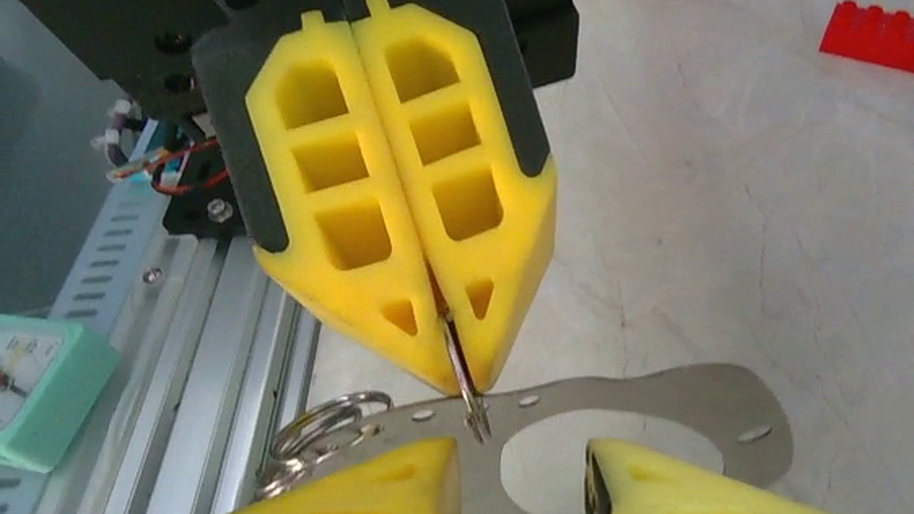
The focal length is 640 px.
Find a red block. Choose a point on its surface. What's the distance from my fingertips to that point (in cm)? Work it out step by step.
Where the fingertips would meet: at (523, 472), depth ≈ 9.3 cm
Red block: at (872, 34), depth ≈ 40.3 cm
Forward = object depth − fingertip depth = 40.3 − 9.3 = 31.0 cm
Right of the fingertips ≈ 22.7 cm
Down from the fingertips ≈ -16.0 cm
Total distance = √(forward² + right² + down²) = √(31.0² + 22.7² + (-16.0)²) = 41.6 cm
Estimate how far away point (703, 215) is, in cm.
34.6
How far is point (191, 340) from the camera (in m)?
0.32
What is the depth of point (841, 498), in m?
0.25
